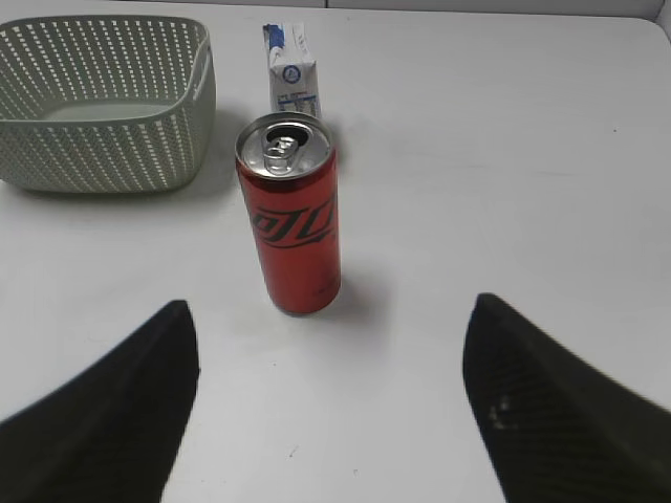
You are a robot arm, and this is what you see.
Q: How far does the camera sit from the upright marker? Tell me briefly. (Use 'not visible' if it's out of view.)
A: not visible
